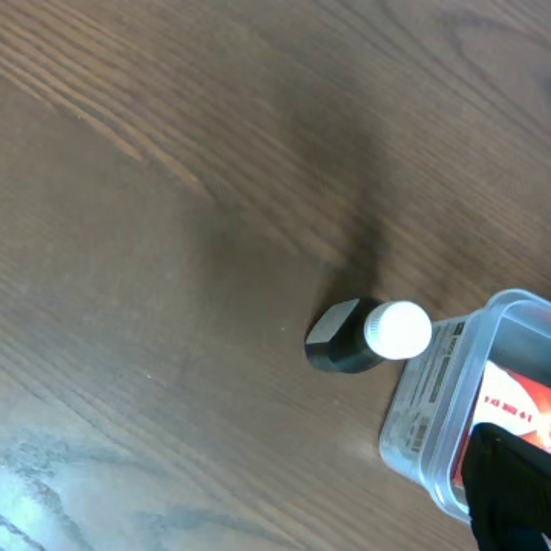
Is the white cap @ (x=398, y=329) too wide to fit between gripper fingers opened all the way to 2.1 cm? Return a boolean.
true
To bring the white cap @ (x=398, y=329) to the container @ (x=524, y=334), is the motion to the right or to the left in the image?
right
